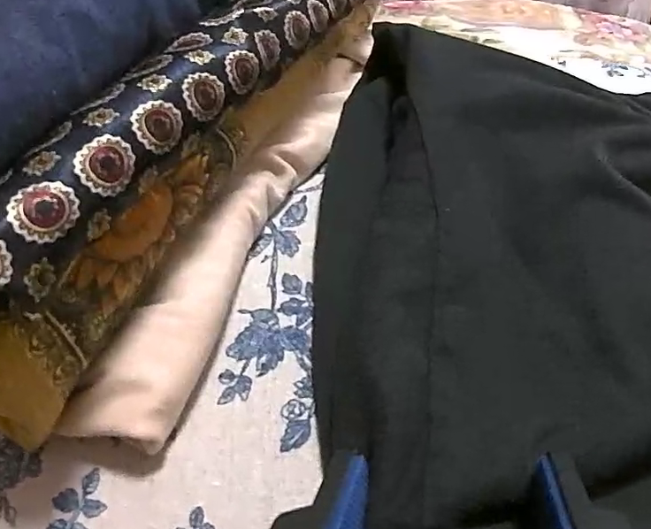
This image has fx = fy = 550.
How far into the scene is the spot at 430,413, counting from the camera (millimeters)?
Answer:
It's 124 mm away.
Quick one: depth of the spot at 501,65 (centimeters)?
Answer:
Estimated at 22.1 cm.
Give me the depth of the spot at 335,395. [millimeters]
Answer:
Somewhere near 143 mm.
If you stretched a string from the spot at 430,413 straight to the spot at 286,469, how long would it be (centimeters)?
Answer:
Roughly 4.1 cm in a straight line.
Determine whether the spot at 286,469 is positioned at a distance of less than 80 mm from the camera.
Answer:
no
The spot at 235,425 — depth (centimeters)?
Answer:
I'd say 14.6 cm.
